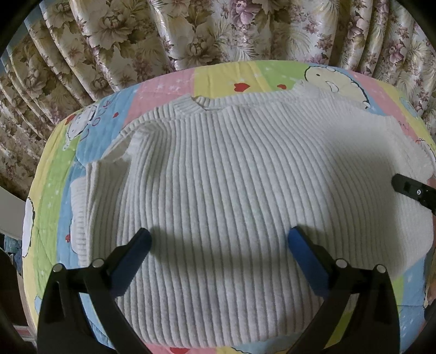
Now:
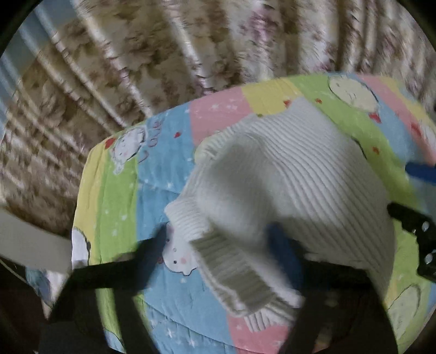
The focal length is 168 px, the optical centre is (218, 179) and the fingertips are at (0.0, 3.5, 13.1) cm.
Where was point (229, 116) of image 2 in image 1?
[166, 97]
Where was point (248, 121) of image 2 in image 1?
[176, 103]
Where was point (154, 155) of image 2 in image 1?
[92, 134]
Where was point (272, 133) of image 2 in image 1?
[192, 116]
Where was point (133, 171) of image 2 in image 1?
[74, 148]
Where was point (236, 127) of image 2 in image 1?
[163, 108]
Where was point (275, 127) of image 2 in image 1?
[203, 108]
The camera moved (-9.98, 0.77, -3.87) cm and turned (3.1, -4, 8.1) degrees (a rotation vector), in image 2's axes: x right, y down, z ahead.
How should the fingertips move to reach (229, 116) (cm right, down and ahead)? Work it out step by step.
Same point in image 1: (166, 97)
Lens distortion: too large to triangulate
Depth by eye ≈ 28.2 cm
Right of the camera ≈ 1.9 cm
Down from the camera ≈ -11.1 cm
Offset = (right, down, depth) − fingertips = (1.9, -11.1, 28.2) − (0.0, 3.5, 13.1) = (1.9, -14.6, 15.1) cm
If I closed now, would that point be between the fingertips? no
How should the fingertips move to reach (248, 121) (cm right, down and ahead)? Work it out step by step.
Same point in image 1: (176, 103)
Lens distortion: too large to triangulate
Depth by eye ≈ 24.9 cm
Right of the camera ≈ 4.7 cm
Down from the camera ≈ -9.0 cm
Offset = (right, down, depth) − fingertips = (4.7, -9.0, 24.9) − (0.0, 3.5, 13.1) = (4.7, -12.5, 11.8) cm
If I closed now, would that point be between the fingertips? no
